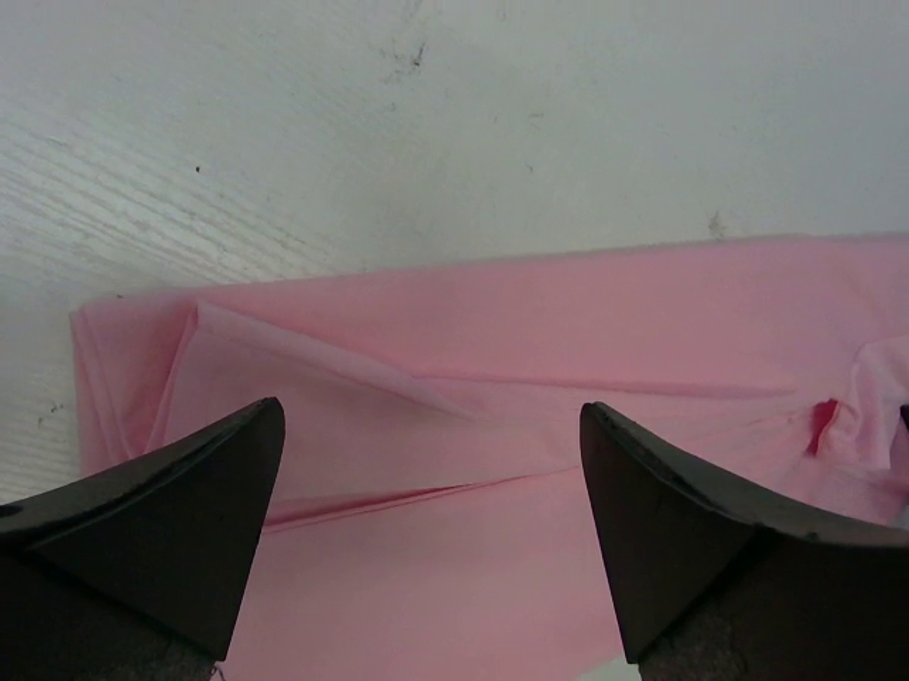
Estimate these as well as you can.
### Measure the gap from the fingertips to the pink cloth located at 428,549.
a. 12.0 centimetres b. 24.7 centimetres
a. 12.0 centimetres

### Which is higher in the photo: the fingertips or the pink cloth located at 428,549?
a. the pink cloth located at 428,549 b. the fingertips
b. the fingertips

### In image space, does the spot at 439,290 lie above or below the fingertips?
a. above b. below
a. above

